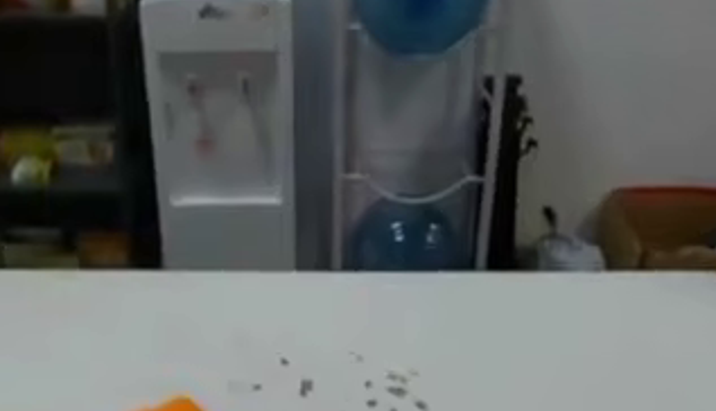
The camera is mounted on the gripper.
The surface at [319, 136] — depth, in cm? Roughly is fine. 188
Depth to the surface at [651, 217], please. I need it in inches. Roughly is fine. 77
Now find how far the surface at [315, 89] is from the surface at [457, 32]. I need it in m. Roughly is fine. 0.50
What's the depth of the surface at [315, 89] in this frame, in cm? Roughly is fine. 184
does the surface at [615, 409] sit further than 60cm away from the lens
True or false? False
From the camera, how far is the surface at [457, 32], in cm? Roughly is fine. 144
